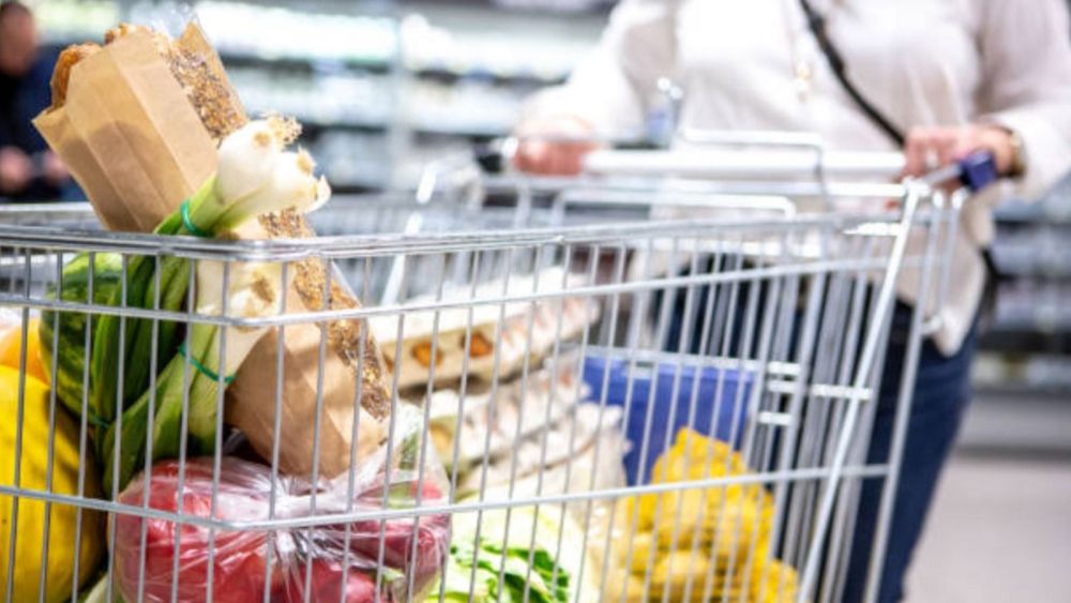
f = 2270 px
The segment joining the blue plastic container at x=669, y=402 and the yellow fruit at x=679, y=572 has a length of 0.38 meters.
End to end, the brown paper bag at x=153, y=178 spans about 0.41 meters.
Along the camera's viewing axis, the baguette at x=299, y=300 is 1.90 meters out.
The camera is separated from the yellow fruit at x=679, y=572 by 2.30 meters.
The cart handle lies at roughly 2.69 meters from the camera.
